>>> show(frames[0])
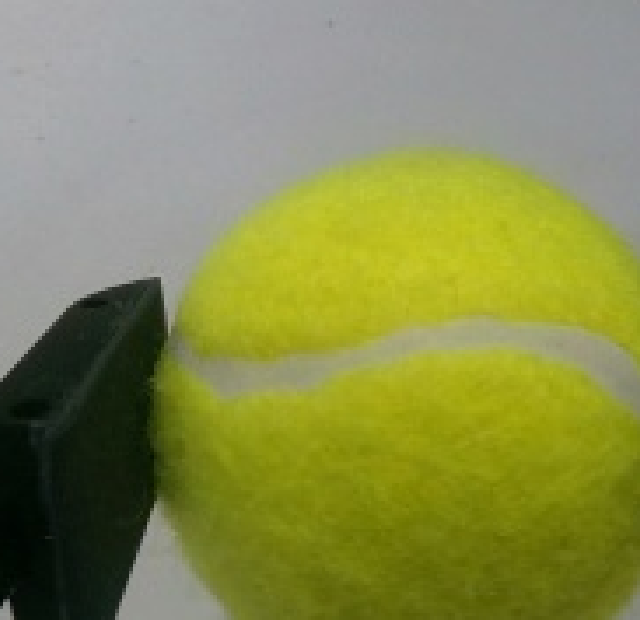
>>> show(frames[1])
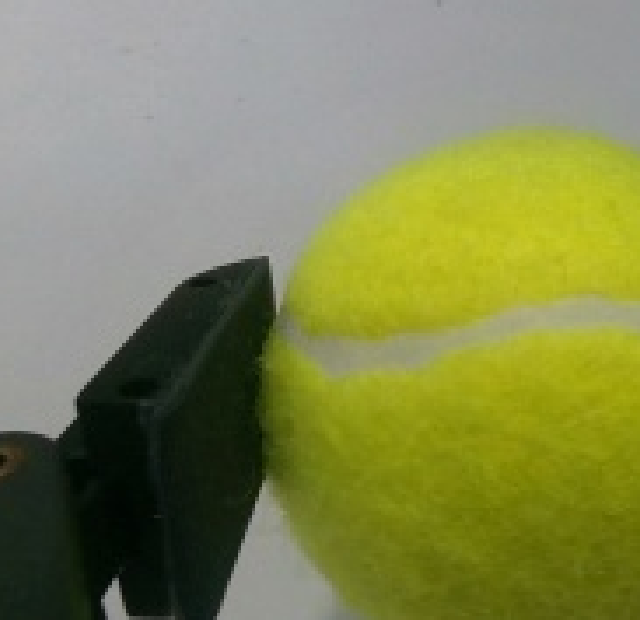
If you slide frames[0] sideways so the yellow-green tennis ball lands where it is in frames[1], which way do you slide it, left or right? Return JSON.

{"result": "right"}

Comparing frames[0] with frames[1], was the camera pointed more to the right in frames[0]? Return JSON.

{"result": "yes"}

